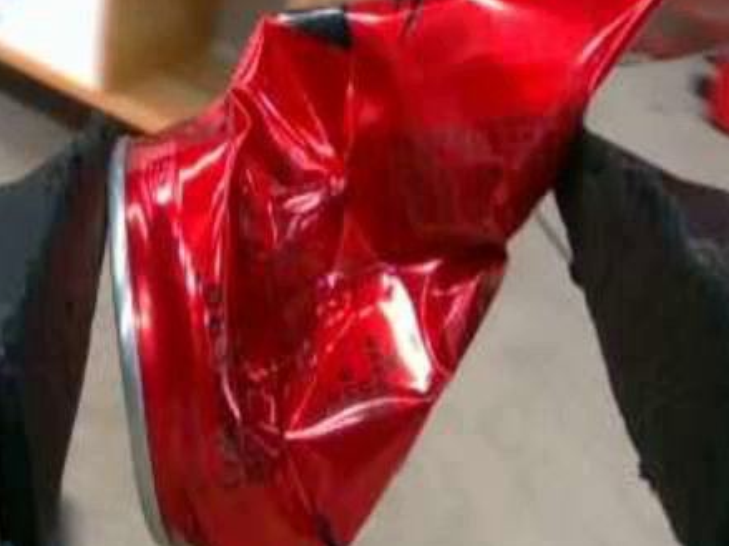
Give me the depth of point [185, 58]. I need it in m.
1.268 m or so.
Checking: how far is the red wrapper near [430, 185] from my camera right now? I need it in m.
Somewhere near 0.116 m.
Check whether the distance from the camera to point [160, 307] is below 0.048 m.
no
